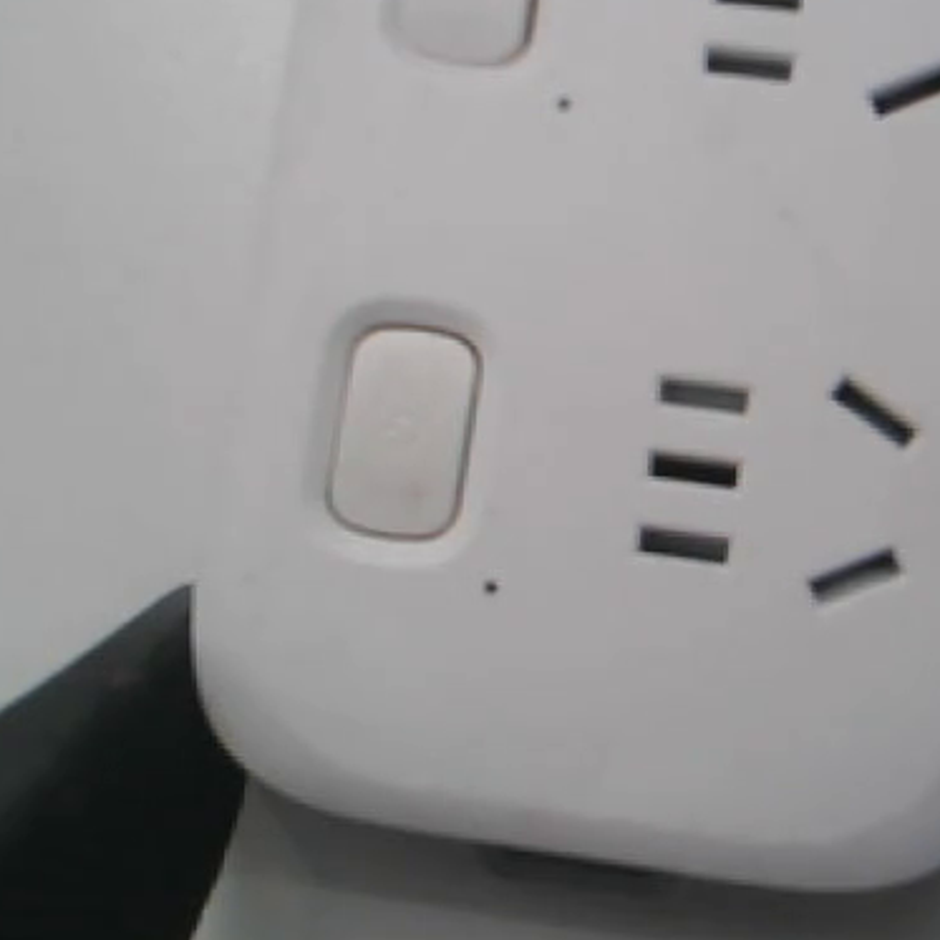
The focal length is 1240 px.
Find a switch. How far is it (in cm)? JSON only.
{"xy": [414, 376], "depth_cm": 10.0}
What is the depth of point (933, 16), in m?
0.105
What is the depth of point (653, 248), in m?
0.101
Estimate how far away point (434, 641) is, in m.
0.097
